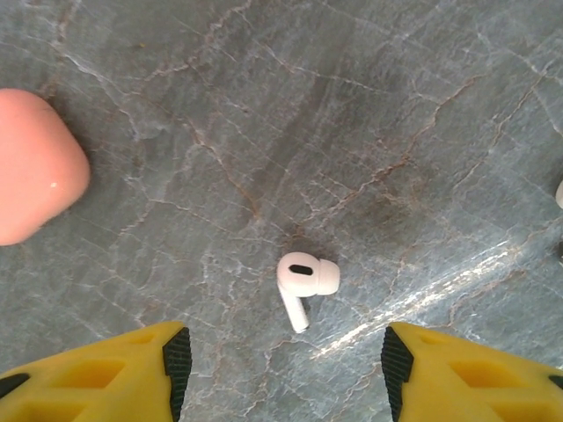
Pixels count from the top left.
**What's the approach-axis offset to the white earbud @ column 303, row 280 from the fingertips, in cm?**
2.5 centimetres.

